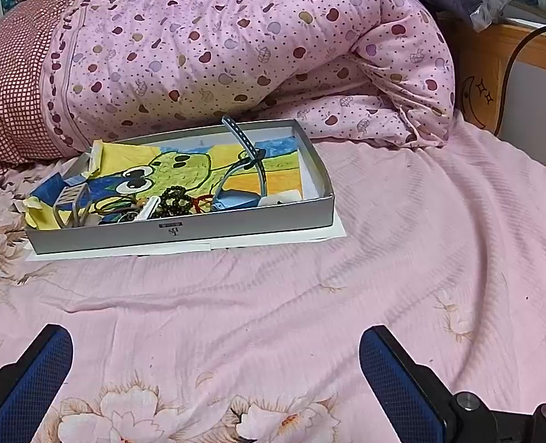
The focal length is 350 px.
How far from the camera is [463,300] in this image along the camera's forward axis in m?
0.231

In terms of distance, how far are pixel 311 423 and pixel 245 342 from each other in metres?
0.079

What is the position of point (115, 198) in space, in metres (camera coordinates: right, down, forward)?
(-0.209, -0.032, 0.428)

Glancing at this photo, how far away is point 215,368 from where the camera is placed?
0.705 feet

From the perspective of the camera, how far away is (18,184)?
50.7 centimetres

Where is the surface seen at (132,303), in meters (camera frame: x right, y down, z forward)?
(-0.117, 0.070, 0.268)

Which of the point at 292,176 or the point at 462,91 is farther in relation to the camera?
the point at 462,91

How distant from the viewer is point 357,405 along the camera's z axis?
7.00 inches

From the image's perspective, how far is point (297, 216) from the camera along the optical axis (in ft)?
1.114

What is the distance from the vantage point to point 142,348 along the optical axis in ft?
0.755

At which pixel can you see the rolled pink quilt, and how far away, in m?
[250,63], 0.454 m

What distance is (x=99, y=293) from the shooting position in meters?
0.279

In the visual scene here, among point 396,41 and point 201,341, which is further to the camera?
point 396,41

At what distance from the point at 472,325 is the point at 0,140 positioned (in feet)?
2.502

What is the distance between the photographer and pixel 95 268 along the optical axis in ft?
1.018

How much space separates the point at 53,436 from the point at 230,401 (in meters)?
0.122

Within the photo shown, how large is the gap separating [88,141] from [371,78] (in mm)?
493

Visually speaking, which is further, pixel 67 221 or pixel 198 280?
pixel 67 221
